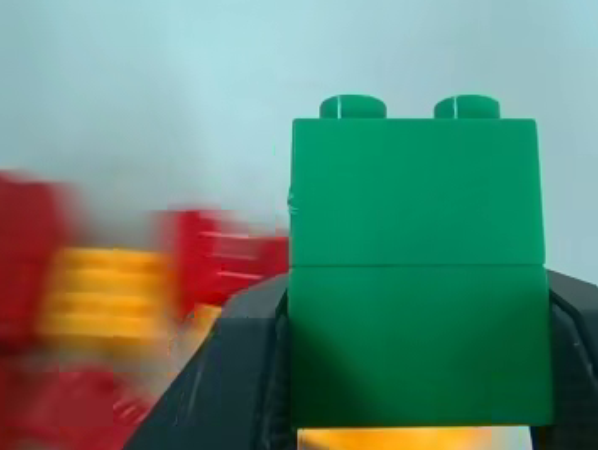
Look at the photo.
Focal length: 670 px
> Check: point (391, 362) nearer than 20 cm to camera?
yes
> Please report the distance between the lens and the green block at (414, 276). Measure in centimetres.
8.2
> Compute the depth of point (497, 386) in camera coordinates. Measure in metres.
0.078
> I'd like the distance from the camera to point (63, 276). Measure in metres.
0.200
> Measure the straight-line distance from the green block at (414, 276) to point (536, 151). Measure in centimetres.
2.5
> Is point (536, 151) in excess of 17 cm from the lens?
no
